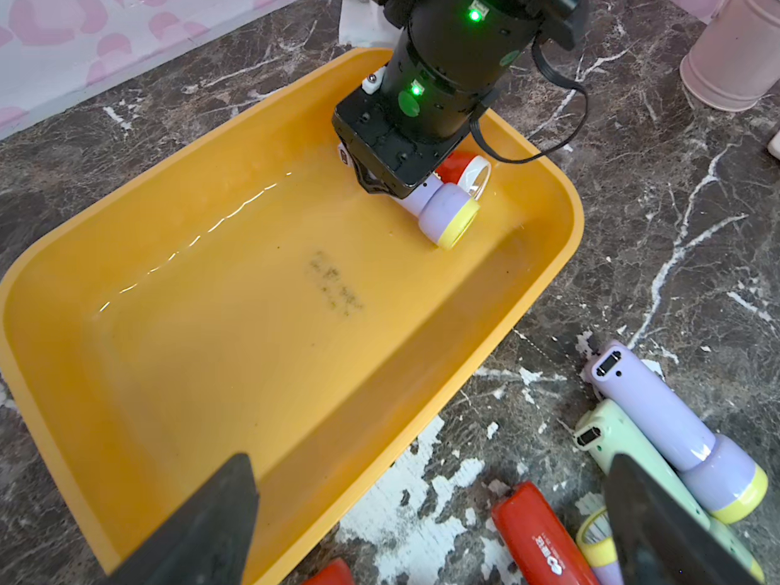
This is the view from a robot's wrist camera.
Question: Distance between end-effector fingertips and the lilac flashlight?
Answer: 248 mm

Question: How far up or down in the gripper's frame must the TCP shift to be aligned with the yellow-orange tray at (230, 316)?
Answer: down by 114 mm

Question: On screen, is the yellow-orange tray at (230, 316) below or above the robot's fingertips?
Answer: above

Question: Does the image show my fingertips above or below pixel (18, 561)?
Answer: above

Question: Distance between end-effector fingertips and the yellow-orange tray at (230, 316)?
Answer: 280 mm

